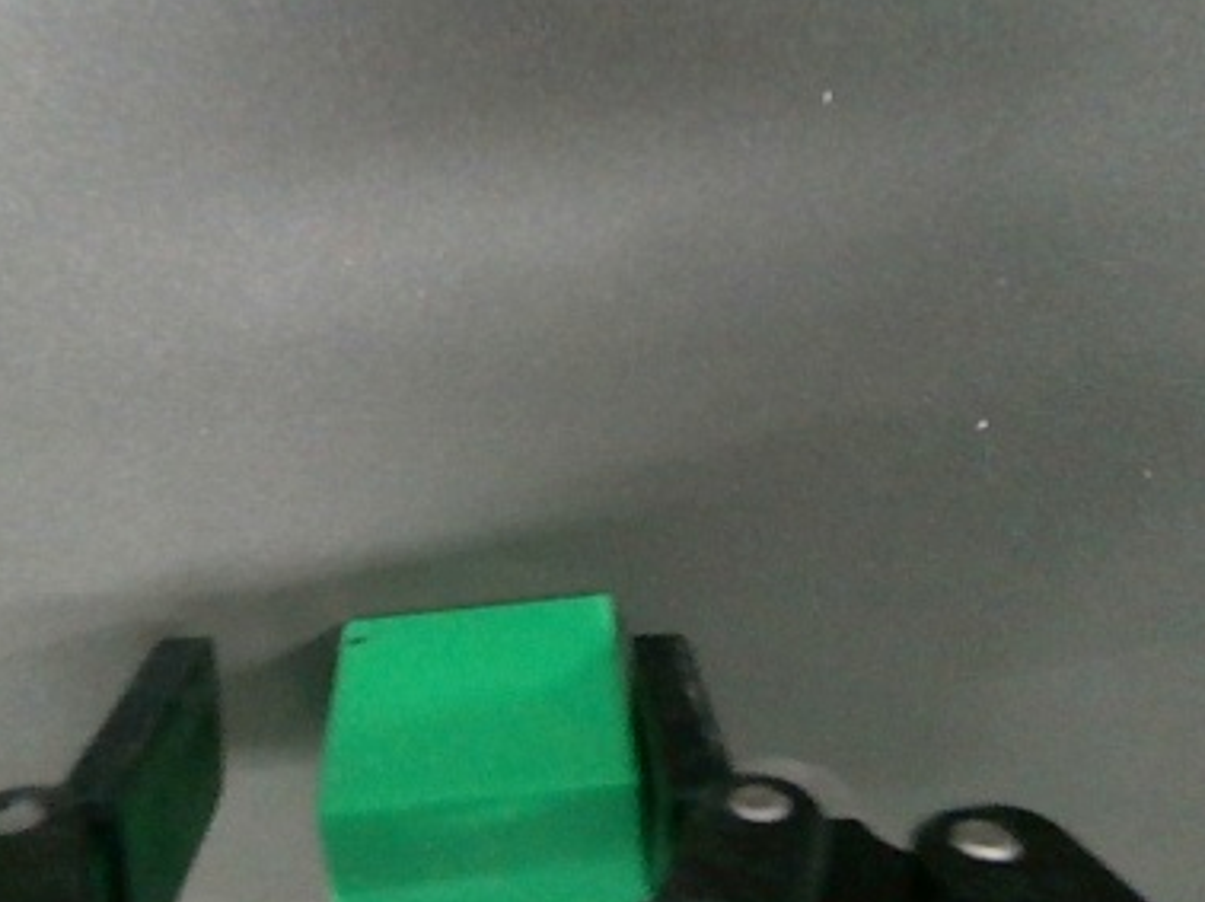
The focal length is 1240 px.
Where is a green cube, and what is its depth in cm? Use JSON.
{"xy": [482, 785], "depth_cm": 12.9}
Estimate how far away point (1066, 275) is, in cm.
14.1
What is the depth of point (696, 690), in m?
0.141
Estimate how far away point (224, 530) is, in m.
0.149
